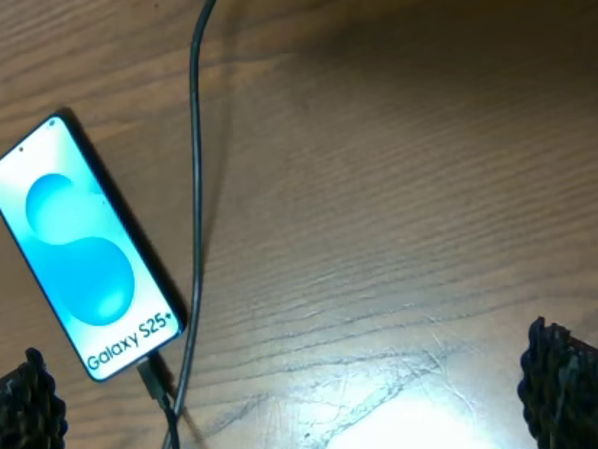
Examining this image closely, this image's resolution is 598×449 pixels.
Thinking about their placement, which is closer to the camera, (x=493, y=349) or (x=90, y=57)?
(x=493, y=349)

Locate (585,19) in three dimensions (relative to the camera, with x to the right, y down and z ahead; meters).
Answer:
(0.143, -0.102, 0.238)

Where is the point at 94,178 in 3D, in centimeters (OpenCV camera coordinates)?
(-12.3, -2.7, 27.6)

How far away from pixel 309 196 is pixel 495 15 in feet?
0.442

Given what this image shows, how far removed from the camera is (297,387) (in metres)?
0.271

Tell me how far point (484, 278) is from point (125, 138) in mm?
221

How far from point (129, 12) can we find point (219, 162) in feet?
0.359

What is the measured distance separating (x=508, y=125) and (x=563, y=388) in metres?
0.193

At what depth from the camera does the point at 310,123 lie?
263 mm

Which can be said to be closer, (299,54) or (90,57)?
(299,54)

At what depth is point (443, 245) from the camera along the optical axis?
0.254 meters

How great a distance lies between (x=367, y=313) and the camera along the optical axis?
0.262 m

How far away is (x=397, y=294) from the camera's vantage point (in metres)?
0.259

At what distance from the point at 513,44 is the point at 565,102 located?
3.9cm

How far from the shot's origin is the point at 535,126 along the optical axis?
24.4 cm

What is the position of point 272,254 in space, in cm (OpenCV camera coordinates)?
(-1.5, 1.7, 27.0)

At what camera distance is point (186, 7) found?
273 millimetres

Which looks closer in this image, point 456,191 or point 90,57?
point 456,191

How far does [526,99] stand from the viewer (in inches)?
9.62

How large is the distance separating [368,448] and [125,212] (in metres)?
0.198

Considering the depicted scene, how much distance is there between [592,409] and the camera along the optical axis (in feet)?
0.251
